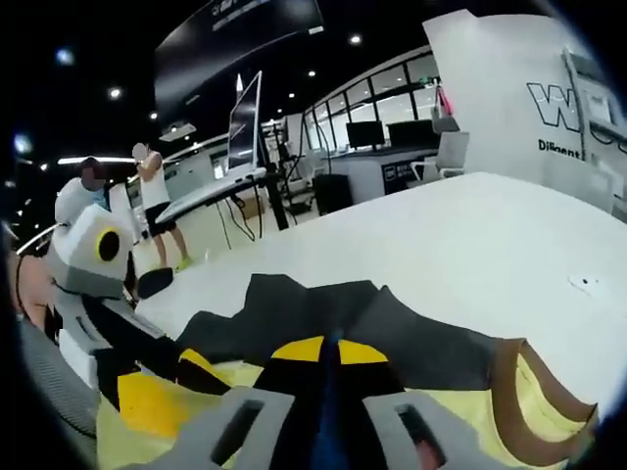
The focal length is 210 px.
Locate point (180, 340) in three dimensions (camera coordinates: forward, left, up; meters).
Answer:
(0.174, 0.163, -0.109)

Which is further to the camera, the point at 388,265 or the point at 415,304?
the point at 388,265

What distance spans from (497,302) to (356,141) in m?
2.620

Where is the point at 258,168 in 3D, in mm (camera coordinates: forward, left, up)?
(409, 144, 163)

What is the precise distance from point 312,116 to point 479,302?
18.809ft

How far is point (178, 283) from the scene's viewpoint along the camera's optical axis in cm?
30.5

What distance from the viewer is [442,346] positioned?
12.3cm

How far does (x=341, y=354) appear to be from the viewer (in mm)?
94

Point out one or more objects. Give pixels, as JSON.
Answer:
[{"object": "blue strip", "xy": [328, 412]}]

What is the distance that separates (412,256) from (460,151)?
1.803 m

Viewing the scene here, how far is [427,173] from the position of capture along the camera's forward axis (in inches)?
71.35

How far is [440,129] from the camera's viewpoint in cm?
174.4

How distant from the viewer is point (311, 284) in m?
0.242

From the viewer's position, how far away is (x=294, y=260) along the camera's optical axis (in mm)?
301

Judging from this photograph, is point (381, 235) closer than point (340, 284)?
No

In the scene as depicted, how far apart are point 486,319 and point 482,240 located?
0.519ft

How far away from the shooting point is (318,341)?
106 mm

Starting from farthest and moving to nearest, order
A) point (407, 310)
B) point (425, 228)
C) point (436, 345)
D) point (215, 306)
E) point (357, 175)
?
point (357, 175) > point (425, 228) > point (215, 306) > point (407, 310) > point (436, 345)
